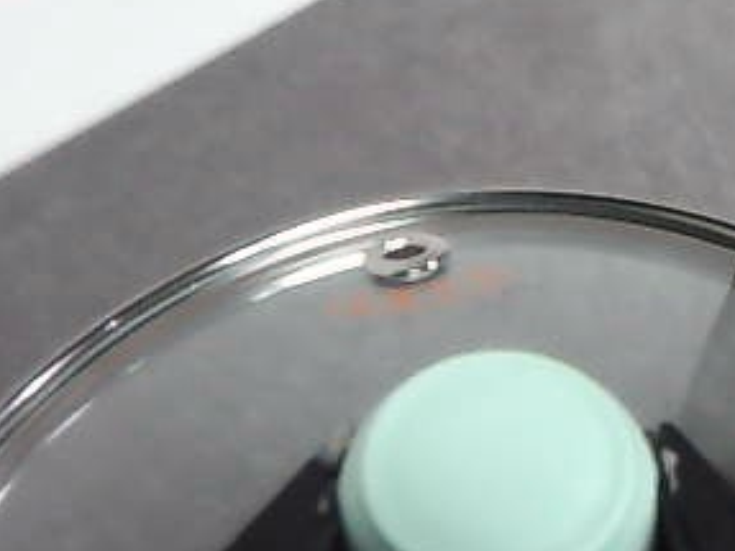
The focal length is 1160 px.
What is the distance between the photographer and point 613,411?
109 millimetres

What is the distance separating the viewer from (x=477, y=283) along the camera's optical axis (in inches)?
7.22

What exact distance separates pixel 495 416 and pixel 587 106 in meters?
0.480

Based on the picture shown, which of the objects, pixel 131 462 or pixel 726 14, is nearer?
pixel 131 462

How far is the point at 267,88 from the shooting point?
60.4cm

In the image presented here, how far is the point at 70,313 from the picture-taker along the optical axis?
49.4cm

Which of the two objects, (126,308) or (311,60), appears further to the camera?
(311,60)

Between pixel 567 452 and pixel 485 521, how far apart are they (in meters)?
0.010

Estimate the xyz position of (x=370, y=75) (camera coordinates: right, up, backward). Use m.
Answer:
(0.001, 0.104, -0.604)

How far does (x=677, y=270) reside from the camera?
0.180 meters

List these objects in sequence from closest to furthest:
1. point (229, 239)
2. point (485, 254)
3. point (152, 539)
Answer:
point (152, 539)
point (485, 254)
point (229, 239)

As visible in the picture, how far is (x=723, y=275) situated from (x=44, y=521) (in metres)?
0.104

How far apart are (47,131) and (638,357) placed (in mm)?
459

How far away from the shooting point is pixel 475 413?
0.110m

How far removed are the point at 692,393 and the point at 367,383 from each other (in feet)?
0.160

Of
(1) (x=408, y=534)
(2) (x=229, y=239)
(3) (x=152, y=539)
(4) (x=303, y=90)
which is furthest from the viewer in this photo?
(4) (x=303, y=90)

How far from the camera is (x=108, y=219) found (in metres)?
0.537

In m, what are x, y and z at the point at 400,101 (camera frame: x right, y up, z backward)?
(0.017, 0.088, -0.586)

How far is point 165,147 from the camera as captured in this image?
0.574 m

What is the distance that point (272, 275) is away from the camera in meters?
0.184

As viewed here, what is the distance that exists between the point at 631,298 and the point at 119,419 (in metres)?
0.078

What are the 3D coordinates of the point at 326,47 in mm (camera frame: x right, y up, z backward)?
(-22, 123, -628)

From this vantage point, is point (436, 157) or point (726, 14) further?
point (726, 14)
